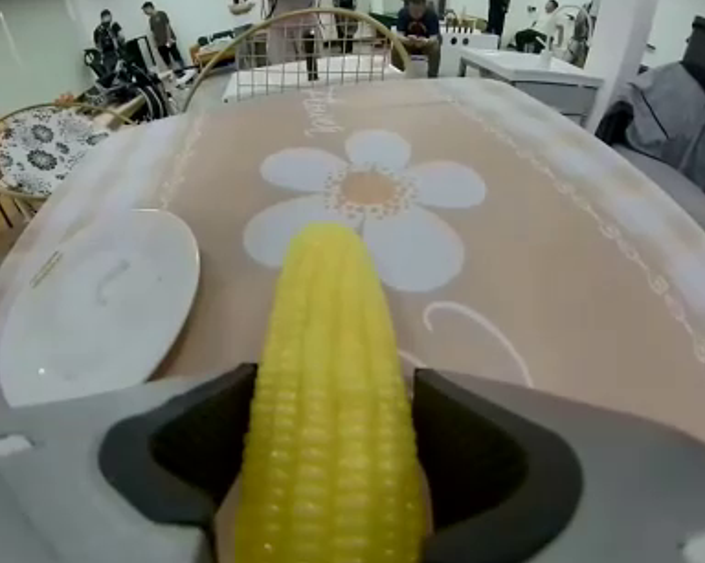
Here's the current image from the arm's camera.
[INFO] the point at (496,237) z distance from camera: 16.1 centimetres
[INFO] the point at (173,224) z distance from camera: 15.7 centimetres
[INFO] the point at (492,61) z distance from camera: 98.8 centimetres
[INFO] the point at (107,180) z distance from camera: 21.5 centimetres
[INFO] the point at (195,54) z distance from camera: 346.5 centimetres
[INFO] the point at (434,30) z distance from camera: 214.3 centimetres
